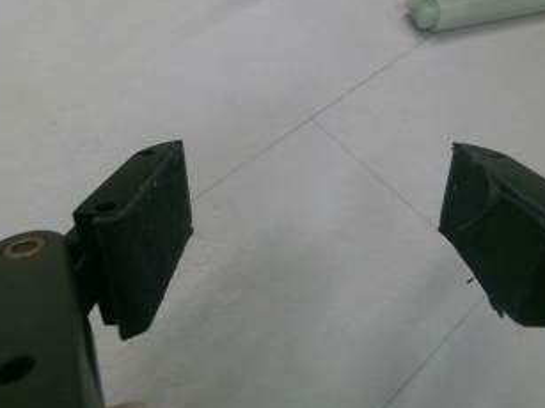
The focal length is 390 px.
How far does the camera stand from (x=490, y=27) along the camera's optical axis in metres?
0.18

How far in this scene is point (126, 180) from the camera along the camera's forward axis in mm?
89

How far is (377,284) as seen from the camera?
0.13 m

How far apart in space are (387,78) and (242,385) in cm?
13.8

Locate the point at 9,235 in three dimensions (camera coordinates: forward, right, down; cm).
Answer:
(14.0, -9.3, 1.1)

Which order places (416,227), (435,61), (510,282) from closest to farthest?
1. (510,282)
2. (416,227)
3. (435,61)

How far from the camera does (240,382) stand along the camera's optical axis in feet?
0.37

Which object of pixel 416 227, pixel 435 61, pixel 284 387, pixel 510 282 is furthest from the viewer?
pixel 435 61

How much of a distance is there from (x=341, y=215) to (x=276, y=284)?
35 millimetres

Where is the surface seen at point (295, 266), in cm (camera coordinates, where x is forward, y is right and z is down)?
(13.1, 0.8, 2.1)

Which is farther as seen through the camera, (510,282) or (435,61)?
(435,61)

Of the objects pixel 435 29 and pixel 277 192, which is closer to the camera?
pixel 277 192

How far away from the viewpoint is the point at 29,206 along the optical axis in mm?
146

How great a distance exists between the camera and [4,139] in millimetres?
162

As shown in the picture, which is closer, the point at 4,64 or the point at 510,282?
the point at 510,282

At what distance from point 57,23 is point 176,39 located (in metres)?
0.06

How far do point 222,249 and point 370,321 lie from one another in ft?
0.18

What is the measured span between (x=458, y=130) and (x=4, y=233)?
17.8 centimetres

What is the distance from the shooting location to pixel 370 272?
5.06 inches

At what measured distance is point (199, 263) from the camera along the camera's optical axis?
13.3 centimetres

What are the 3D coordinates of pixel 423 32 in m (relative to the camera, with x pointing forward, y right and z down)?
(0.184, 0.074, -0.084)

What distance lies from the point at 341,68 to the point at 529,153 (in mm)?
87

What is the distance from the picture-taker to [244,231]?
0.14m
